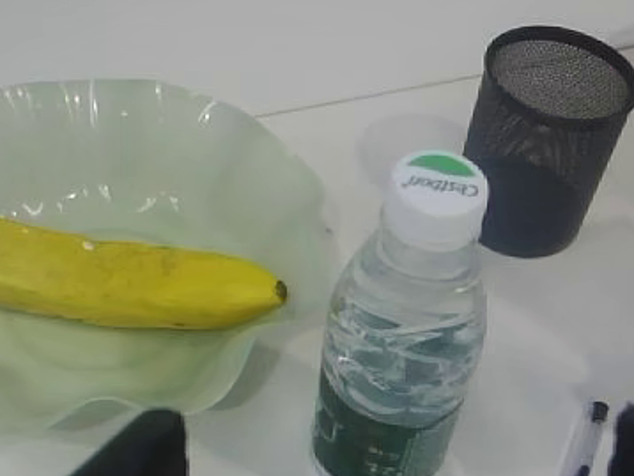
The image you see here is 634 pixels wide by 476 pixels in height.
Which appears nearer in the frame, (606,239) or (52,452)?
(52,452)

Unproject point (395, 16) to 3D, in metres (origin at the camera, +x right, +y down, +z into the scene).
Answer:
(0.059, -0.166, 0.652)

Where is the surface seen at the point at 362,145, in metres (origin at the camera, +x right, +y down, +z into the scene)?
(0.028, -0.058, 0.547)

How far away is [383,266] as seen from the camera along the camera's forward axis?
0.286 metres

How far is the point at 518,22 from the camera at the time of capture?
66.3 centimetres

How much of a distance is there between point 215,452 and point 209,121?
0.593 feet

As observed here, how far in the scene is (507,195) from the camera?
465 mm

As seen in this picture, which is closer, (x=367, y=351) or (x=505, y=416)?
(x=367, y=351)

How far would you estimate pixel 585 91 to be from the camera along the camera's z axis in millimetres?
462

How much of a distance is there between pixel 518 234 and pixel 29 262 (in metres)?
0.253

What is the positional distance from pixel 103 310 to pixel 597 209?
0.981 feet

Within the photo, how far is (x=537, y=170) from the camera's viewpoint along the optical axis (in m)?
0.446

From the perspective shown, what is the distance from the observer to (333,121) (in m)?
0.561

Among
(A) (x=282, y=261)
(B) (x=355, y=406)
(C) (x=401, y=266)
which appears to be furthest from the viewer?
(A) (x=282, y=261)

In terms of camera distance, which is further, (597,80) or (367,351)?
(597,80)

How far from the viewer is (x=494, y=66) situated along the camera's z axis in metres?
0.456

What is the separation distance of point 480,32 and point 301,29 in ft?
0.444

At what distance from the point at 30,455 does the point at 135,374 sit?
56mm

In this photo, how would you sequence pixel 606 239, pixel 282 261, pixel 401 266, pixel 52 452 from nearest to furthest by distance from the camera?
1. pixel 401 266
2. pixel 52 452
3. pixel 282 261
4. pixel 606 239

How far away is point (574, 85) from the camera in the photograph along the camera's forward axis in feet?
1.528

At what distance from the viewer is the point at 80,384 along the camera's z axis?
16.26 inches

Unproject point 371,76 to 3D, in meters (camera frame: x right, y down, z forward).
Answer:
(0.037, -0.111, 0.598)
